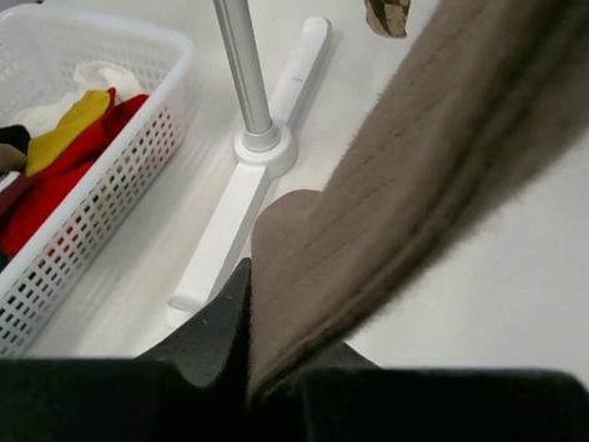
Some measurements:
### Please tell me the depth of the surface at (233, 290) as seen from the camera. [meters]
around 0.119m

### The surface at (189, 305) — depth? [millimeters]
around 374mm

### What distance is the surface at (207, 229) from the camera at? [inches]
around 16.2in

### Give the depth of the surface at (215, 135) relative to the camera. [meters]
around 0.497m

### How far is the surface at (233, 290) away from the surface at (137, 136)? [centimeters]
around 30.7cm

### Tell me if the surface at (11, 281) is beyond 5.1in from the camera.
yes

